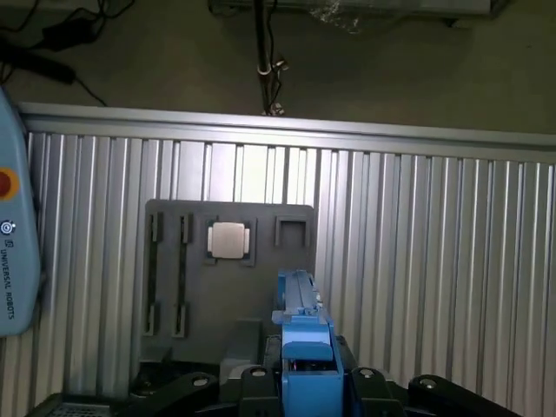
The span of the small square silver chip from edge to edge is 5.1 cm.
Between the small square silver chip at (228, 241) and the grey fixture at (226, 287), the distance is 5.8 cm.
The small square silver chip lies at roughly 40.2 cm from the camera.
